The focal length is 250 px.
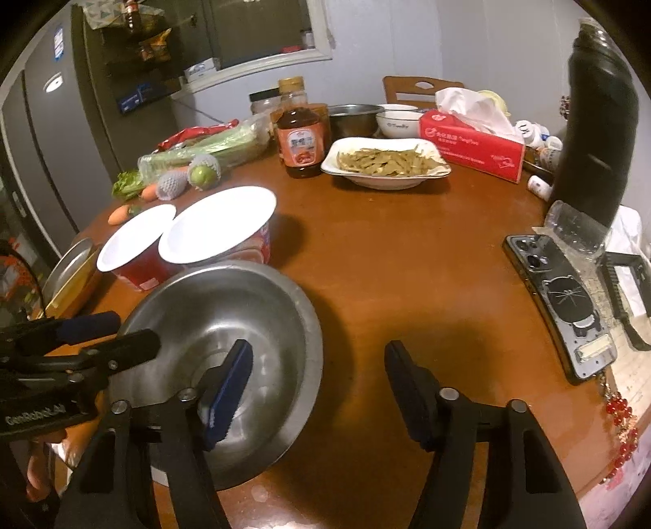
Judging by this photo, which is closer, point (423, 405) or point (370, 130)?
point (423, 405)

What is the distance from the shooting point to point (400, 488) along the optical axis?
0.093 m

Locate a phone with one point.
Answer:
(562, 301)

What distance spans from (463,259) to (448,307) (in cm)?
5.9

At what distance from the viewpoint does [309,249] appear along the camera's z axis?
9.19 inches

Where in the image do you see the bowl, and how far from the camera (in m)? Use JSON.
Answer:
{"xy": [228, 326], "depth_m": 0.172}

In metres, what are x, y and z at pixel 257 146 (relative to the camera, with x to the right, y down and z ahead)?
(-0.120, -0.248, 0.417)

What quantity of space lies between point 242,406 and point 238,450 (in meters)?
0.030

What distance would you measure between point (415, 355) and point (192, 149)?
483 millimetres

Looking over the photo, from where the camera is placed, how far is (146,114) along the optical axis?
0.822m

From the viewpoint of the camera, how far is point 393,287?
188mm

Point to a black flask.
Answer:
[598, 122]

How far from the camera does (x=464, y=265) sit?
19.3 cm

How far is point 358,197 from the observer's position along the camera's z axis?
0.952 feet

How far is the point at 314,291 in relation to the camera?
196mm

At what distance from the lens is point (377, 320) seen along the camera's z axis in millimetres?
171

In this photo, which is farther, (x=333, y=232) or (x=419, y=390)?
(x=333, y=232)

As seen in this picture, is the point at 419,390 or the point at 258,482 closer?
the point at 419,390

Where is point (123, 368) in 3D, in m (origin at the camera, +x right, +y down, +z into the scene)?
(-0.106, 0.048, 0.097)

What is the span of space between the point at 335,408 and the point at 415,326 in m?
0.076
